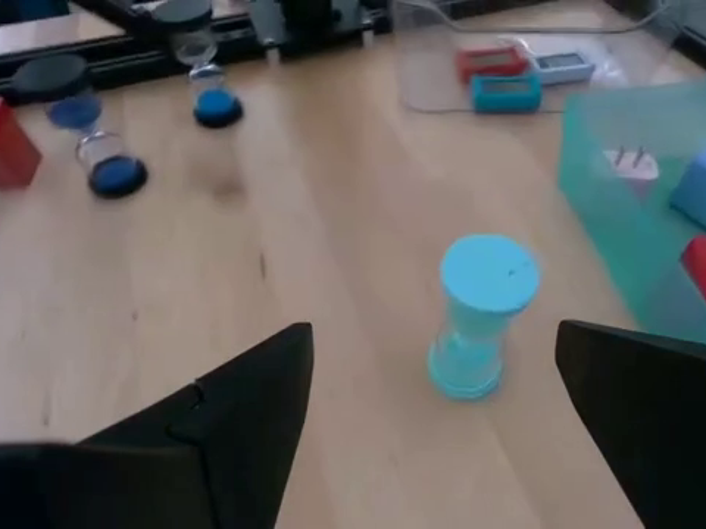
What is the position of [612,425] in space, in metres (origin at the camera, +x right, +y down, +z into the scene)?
(0.047, 0.029, 0.082)

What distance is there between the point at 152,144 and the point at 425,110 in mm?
253

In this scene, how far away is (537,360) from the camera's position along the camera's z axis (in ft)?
0.933

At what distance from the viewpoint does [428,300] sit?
0.319 metres

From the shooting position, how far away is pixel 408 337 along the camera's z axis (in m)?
0.303

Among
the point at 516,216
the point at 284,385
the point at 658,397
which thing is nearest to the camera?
the point at 658,397

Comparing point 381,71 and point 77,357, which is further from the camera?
point 381,71

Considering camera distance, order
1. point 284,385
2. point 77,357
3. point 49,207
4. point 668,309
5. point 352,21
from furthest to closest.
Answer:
point 352,21 > point 49,207 > point 77,357 > point 668,309 > point 284,385

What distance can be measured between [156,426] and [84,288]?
32.8 centimetres

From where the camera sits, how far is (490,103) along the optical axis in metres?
0.433

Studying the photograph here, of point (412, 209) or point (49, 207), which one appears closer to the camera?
point (412, 209)

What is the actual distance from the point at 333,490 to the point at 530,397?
12.2 cm

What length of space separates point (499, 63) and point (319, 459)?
393 mm

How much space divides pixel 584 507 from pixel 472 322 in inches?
4.68

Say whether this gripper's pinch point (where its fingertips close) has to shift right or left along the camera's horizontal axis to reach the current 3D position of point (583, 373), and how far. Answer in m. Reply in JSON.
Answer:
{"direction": "right", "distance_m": 0.025}

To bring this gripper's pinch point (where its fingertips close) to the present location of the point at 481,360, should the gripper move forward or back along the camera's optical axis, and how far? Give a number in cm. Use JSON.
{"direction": "forward", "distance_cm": 13.8}

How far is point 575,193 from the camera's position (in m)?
0.344

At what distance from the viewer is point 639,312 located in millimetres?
289

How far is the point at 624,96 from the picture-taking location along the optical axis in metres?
0.338

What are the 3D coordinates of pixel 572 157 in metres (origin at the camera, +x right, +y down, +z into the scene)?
(0.163, -0.079, 0.339)

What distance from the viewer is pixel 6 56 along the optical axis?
521 millimetres

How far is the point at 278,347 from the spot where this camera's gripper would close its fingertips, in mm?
38

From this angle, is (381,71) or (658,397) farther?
(381,71)

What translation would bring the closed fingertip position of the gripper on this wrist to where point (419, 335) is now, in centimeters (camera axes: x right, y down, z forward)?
(2.3, 2.7, 19.5)

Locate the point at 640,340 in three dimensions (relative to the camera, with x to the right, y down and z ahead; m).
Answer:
(0.051, 0.013, 0.080)

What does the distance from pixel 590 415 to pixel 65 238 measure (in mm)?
397

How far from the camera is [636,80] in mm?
457
